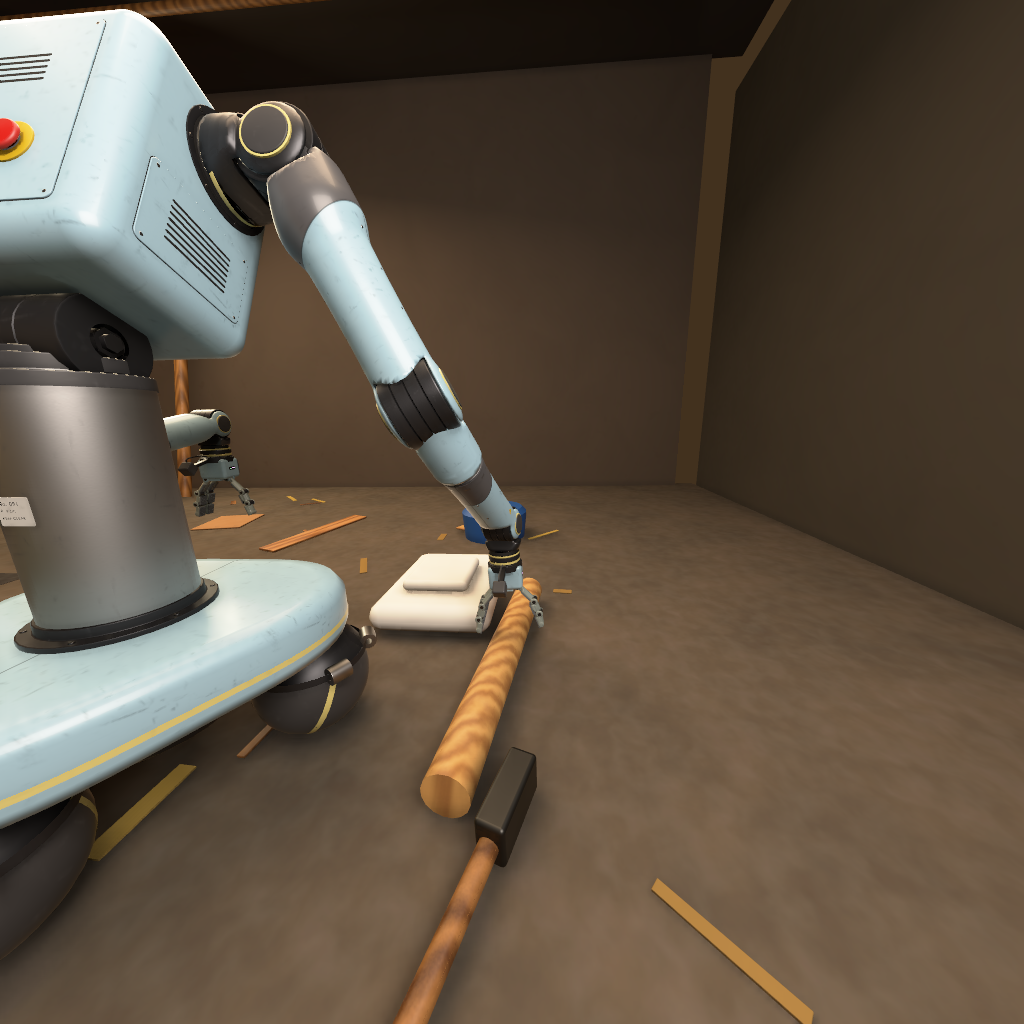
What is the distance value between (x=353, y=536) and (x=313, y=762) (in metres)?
1.225

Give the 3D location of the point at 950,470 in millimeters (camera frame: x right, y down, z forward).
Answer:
(1215, -115, 1062)

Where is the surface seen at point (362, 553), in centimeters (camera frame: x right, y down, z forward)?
(-58.3, 16.2, 149.4)

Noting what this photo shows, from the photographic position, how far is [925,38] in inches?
44.43

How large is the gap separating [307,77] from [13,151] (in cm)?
304.3

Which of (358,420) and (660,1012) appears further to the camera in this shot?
(358,420)

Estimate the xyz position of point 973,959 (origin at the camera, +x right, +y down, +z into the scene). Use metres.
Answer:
(0.440, 0.426, 0.365)

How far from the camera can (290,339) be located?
270.4 cm

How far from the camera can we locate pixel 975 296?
100.1cm

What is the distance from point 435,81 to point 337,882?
3528mm

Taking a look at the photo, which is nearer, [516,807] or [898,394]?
[516,807]

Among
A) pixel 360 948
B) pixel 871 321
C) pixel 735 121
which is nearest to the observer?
pixel 360 948

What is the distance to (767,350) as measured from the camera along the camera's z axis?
75.05 inches

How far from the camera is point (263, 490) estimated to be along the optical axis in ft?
9.427

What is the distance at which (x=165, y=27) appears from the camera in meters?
1.972

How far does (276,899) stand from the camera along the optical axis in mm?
421

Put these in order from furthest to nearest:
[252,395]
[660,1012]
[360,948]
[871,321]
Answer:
[252,395] → [871,321] → [360,948] → [660,1012]

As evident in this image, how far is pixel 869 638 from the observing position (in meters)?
0.879

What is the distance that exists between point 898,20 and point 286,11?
8.587ft

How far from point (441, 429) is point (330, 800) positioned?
0.530 metres

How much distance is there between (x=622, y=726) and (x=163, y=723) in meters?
0.617

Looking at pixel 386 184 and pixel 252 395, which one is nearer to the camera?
pixel 386 184

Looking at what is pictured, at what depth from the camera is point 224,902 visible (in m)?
0.419
